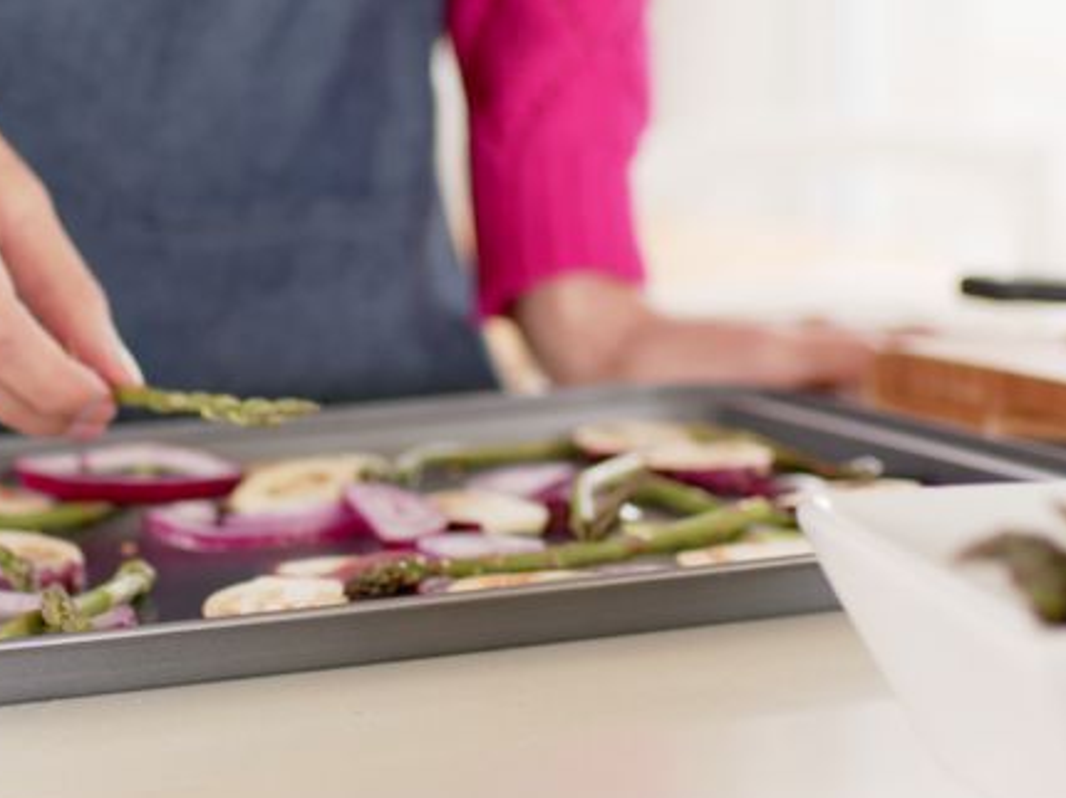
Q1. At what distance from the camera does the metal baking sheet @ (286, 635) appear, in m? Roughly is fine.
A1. 0.97 meters

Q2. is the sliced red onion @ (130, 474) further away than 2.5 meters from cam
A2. no

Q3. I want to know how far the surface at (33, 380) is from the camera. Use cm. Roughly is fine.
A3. 107 centimeters

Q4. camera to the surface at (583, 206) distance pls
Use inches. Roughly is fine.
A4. 59 inches

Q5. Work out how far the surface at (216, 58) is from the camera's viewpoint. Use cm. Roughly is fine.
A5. 140 centimeters

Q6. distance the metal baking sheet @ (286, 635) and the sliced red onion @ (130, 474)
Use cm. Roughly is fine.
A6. 21 centimeters

